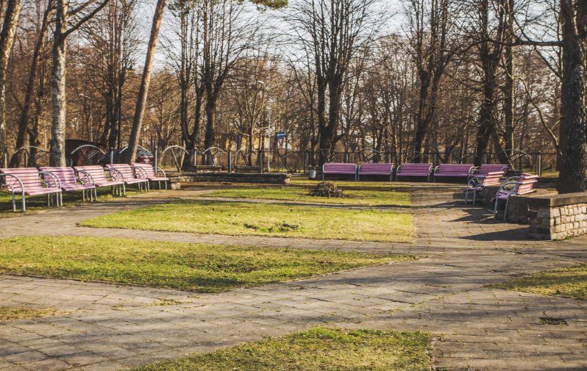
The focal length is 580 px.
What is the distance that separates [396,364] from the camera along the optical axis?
3.95 m

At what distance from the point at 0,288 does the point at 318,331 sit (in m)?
3.56

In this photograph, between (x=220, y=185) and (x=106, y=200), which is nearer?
(x=106, y=200)

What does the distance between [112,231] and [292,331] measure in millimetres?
6639

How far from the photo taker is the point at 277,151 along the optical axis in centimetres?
3558

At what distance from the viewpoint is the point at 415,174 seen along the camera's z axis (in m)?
29.3

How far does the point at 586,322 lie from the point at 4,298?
212 inches

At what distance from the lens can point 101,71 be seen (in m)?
37.2

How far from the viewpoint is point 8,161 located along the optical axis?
2798cm

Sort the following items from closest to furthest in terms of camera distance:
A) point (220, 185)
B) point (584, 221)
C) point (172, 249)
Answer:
point (172, 249)
point (584, 221)
point (220, 185)

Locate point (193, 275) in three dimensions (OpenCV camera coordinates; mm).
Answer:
(-1176, 1067, 6897)

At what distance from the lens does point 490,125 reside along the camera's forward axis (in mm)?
27008

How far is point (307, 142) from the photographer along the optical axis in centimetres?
5660

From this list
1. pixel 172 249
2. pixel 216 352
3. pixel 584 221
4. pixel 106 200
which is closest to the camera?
pixel 216 352

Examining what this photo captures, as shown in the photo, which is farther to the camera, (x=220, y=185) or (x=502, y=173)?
(x=220, y=185)

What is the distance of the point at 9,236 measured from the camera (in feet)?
31.5

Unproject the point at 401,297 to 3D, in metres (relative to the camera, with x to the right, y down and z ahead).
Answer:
(1.10, 1.15, 5.98)

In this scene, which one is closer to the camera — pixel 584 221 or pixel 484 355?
pixel 484 355

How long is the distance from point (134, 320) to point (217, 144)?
2334 inches

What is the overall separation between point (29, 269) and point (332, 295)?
3.71 meters

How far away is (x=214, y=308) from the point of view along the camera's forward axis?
18.0ft

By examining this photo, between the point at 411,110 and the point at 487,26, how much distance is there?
15.4 m

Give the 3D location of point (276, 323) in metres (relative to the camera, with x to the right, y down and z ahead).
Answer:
(-0.15, 1.17, 4.96)
